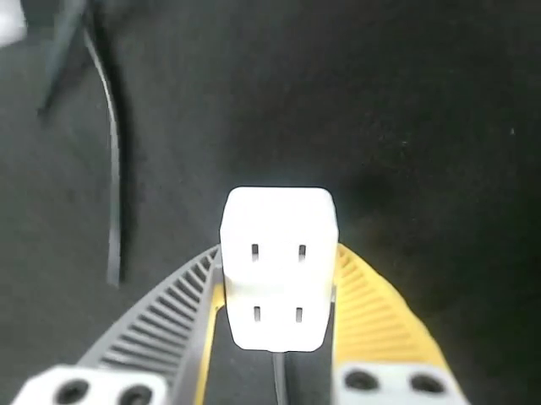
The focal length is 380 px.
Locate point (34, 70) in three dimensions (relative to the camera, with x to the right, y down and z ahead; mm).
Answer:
(-81, -45, 137)

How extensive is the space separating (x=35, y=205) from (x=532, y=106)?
0.181 metres

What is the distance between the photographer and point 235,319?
0.121 m

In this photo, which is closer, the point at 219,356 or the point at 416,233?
the point at 416,233

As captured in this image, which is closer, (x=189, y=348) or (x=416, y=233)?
(x=189, y=348)

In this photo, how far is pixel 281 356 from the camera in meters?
0.156

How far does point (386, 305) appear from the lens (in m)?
0.097

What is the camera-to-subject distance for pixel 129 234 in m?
0.150

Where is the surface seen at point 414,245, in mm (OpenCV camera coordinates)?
(56, 17, 140)

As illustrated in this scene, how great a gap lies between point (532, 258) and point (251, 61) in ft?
0.397

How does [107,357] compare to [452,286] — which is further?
[452,286]

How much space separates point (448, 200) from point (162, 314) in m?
0.102

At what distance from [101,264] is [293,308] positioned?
3.27 inches

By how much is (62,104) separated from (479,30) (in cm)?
14.3

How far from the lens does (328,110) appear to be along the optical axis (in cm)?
13.1

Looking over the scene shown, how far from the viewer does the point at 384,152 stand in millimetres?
133

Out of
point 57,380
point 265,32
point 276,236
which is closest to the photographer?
point 57,380

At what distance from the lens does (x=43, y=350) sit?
16.9 cm

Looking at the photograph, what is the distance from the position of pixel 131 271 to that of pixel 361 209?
0.305 ft

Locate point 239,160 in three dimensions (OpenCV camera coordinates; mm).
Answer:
(-8, -13, 139)

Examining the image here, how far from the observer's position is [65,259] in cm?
15.6

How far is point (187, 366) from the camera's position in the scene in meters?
0.080

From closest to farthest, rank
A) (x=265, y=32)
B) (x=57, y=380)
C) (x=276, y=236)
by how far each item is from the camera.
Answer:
(x=57, y=380), (x=276, y=236), (x=265, y=32)
